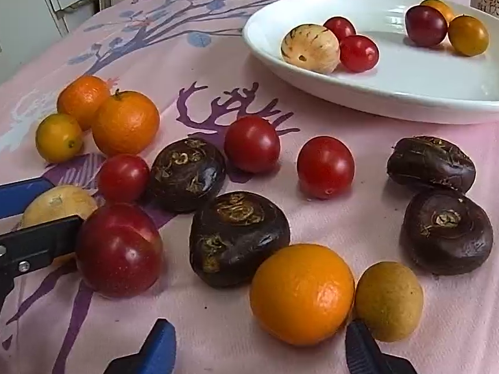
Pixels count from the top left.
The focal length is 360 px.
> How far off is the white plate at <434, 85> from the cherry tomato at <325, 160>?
~0.133 m
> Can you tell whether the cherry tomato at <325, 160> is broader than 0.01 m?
Yes
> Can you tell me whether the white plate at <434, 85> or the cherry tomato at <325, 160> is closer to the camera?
The cherry tomato
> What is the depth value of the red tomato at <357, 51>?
~0.217 m
